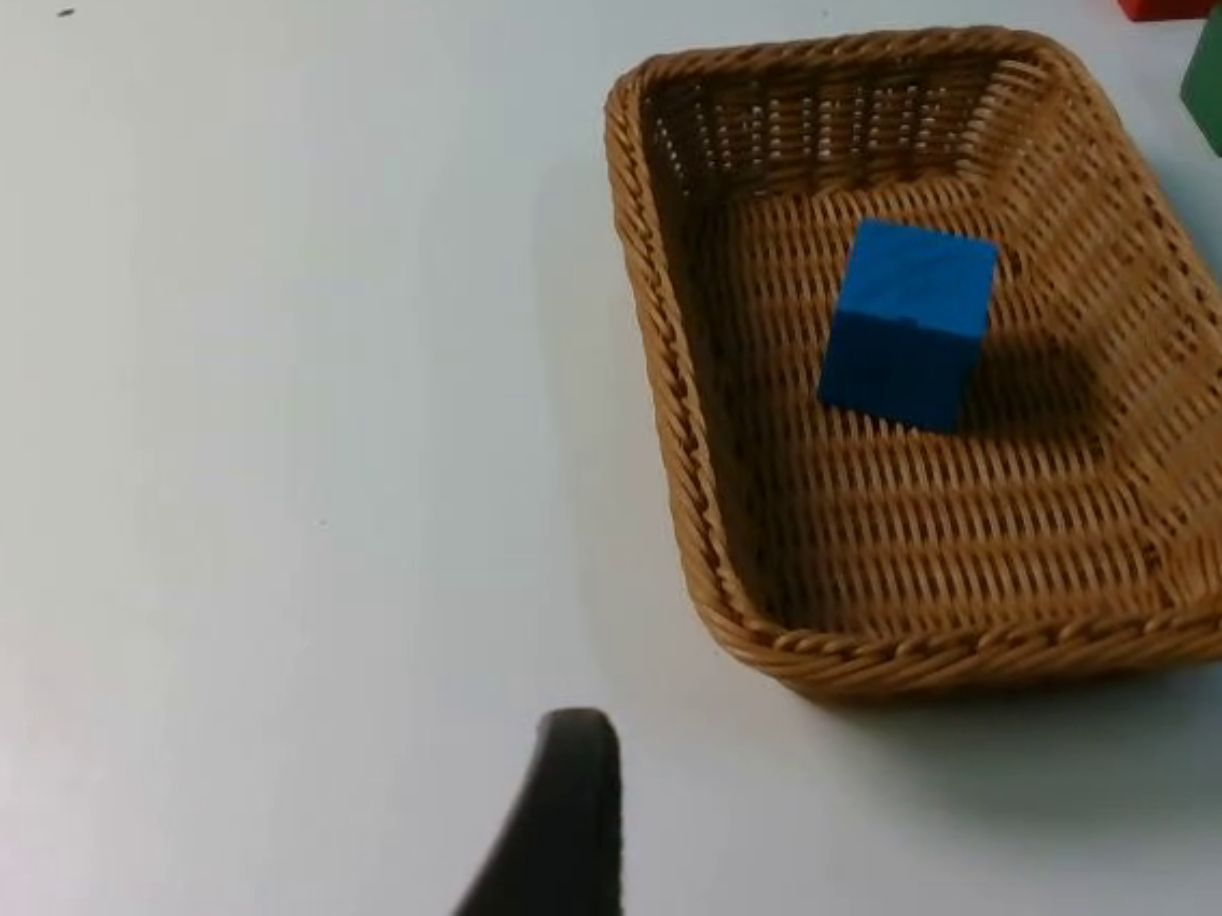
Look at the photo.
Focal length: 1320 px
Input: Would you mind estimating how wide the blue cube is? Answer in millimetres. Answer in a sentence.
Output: From the image, the width of the blue cube is estimated at 48 mm.
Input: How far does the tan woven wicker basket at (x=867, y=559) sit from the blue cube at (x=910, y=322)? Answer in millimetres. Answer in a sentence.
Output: The distance from the blue cube at (x=910, y=322) to the tan woven wicker basket at (x=867, y=559) is 84 mm.
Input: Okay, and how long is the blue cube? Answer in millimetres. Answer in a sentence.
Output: Physically, the blue cube is about 71 mm in length.
